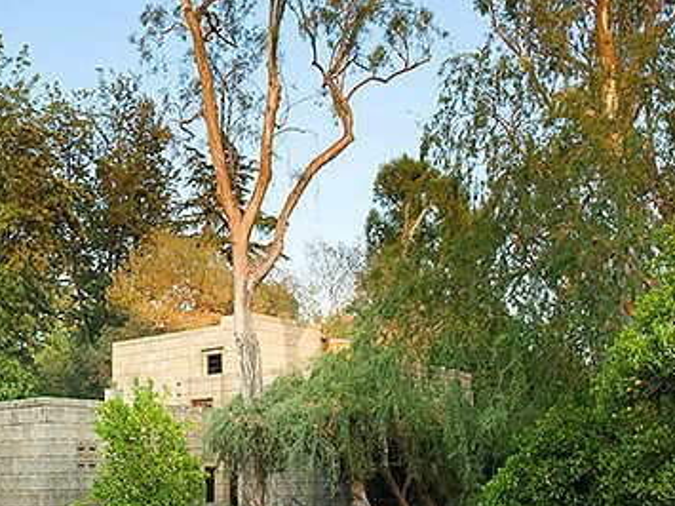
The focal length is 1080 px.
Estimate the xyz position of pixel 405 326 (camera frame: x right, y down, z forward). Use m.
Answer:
(1.01, 1.11, 17.00)

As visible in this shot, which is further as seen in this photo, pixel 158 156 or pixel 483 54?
pixel 158 156

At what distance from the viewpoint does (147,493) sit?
733 inches

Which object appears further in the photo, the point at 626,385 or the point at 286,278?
the point at 286,278

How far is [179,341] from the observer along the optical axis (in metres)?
25.6

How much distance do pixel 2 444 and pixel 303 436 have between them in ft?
22.7

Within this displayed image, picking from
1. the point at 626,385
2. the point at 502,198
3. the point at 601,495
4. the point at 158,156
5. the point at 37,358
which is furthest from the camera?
the point at 158,156

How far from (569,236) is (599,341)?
1.38 meters

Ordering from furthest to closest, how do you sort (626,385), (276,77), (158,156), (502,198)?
(158,156)
(276,77)
(502,198)
(626,385)

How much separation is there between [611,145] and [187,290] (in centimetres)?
2350

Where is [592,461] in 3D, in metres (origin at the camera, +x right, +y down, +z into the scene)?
(2.93, 2.41, 13.42)

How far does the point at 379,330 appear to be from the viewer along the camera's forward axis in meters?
17.9

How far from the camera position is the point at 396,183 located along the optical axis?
116 ft

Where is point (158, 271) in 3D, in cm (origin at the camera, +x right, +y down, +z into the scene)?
(-604, 63, 3617)

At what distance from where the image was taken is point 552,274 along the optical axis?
580 inches

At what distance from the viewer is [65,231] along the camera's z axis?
105 feet

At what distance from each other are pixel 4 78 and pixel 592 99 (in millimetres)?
19514

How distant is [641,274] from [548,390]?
196 cm

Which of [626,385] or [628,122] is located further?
[628,122]

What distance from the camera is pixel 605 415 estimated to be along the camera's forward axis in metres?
12.7

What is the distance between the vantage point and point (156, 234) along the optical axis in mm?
36963

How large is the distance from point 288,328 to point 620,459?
14.3 m

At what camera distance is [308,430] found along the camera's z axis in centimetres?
1789
